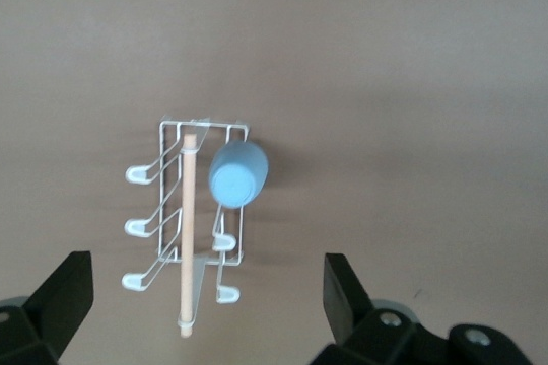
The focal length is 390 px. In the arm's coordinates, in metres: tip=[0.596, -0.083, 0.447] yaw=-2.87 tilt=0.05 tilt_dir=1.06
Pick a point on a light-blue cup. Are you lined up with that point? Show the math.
Light-blue cup: at (240, 164)
Where the gripper would land: (236, 132)
Offset right in the picture ≈ 0.008 m
Offset up in the picture ≈ -0.018 m
Picture right, in the arm's axes = (cos(yaw), sin(yaw)) = (cos(-2.87), sin(-2.87)) = (-0.963, -0.268)
Picture up, in the arm's axes = (-sin(yaw), cos(yaw)) = (0.268, -0.963)
Move = offset right × picture right + offset up × picture up = 0.008 × (-0.963, -0.268) + (-0.018) × (0.268, -0.963) = (-0.013, 0.015) m
Target = tip + move = (0.596, -0.083) + (-0.013, 0.015) = (0.583, -0.068) m
Length of the move = √((-0.013)² + 0.015²) = 0.01985 m
Lined up (within 0.02 m)? 0.01985 < 0.02, so yes
